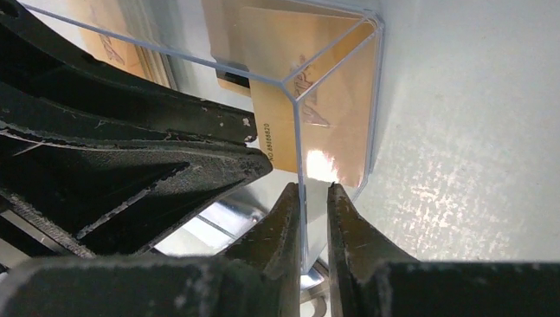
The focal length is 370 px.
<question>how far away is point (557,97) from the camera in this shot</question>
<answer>0.112 meters.</answer>
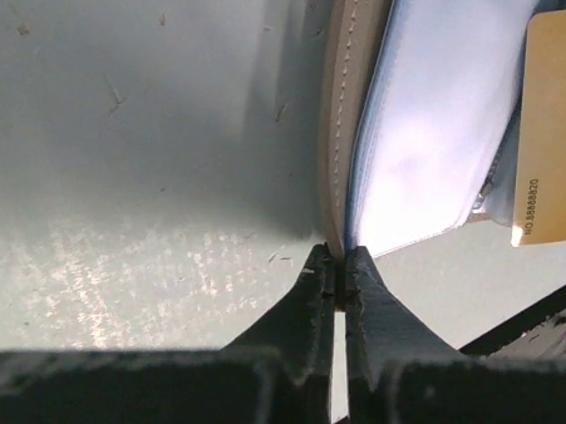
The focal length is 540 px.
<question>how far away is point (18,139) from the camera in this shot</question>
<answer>0.101 meters.</answer>
